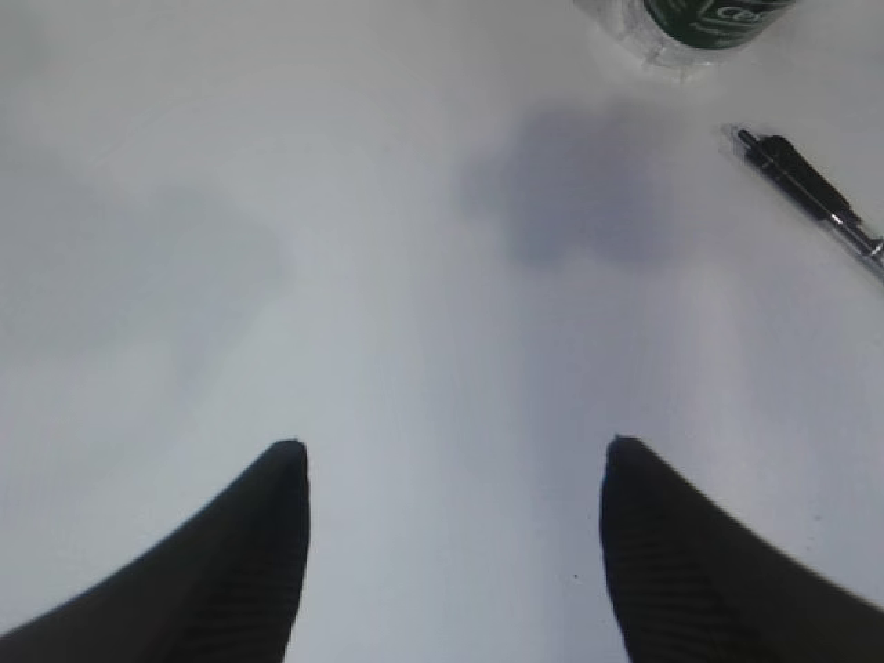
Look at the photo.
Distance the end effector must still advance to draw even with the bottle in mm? around 190 millimeters
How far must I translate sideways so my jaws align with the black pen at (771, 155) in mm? right by 135 millimeters
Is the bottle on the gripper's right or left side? right
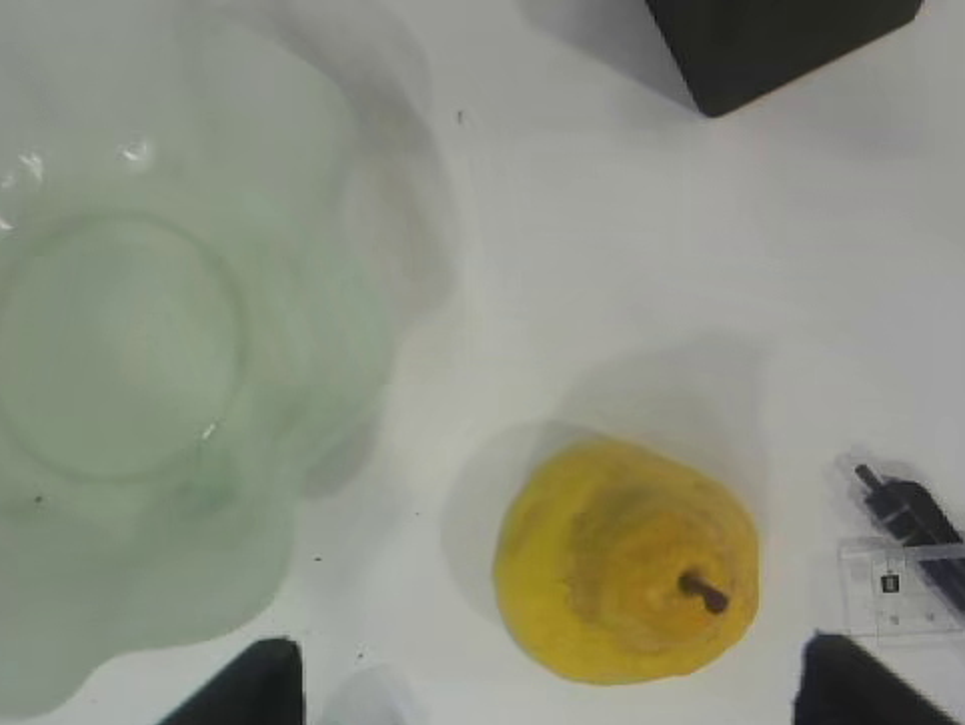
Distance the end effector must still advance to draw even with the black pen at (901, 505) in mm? around 168 millimeters
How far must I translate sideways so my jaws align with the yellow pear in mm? right by 19 millimeters
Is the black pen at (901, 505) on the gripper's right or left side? right
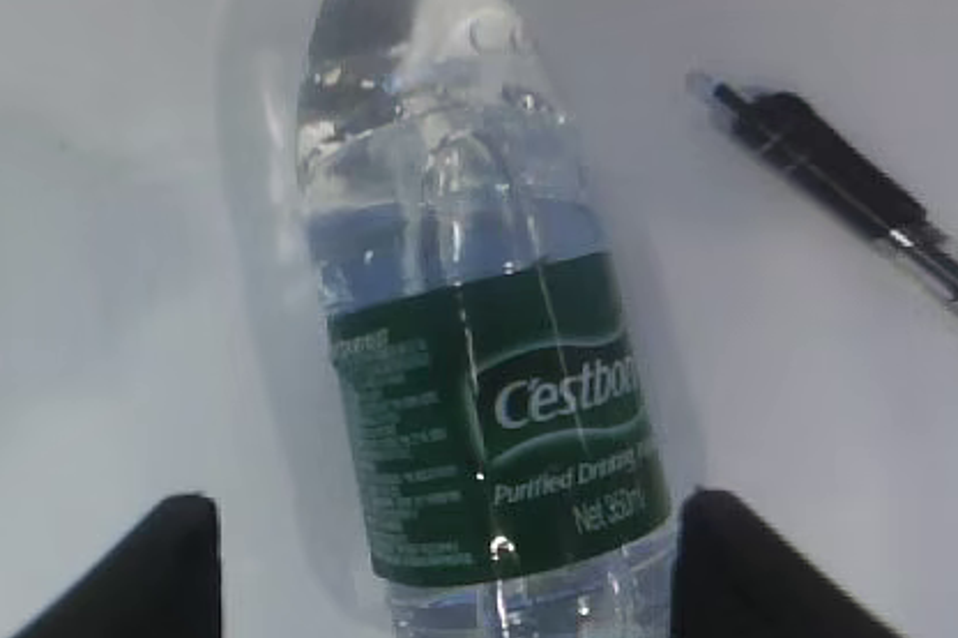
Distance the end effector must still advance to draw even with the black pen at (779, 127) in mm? around 157 millimeters
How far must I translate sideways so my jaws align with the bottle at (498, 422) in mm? right by 10 millimeters
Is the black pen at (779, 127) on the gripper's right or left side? right
